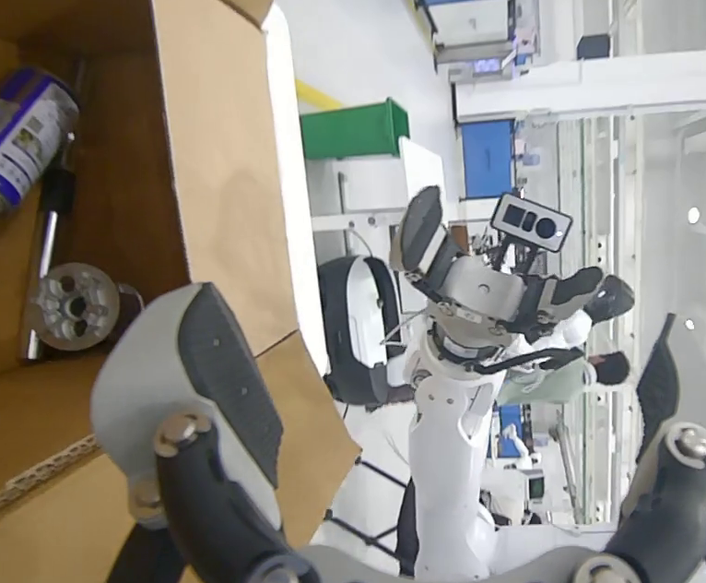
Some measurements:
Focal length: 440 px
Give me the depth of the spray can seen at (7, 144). 1.0 feet.
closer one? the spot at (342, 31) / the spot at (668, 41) The spot at (342, 31).
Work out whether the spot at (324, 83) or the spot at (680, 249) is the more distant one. The spot at (680, 249).
